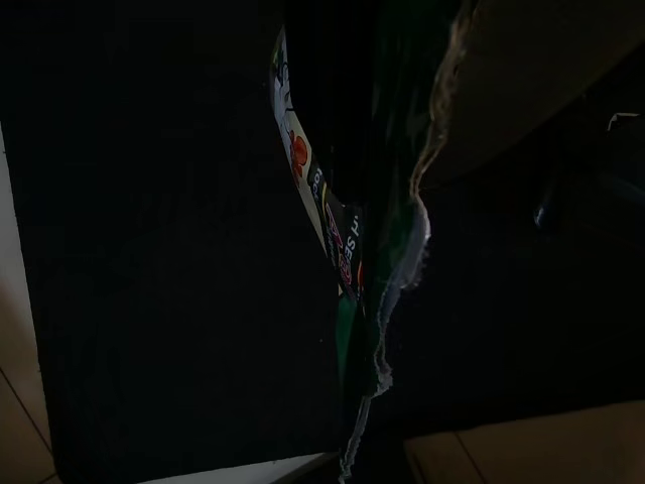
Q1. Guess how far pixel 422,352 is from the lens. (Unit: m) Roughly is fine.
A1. 0.64 m

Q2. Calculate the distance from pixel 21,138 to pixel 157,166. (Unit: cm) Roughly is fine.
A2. 24 cm

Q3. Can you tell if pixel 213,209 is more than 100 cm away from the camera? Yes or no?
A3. No

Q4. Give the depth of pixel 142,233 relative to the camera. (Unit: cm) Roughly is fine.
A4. 66 cm

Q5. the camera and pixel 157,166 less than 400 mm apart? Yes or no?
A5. No

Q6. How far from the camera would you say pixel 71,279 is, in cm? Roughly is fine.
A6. 67 cm

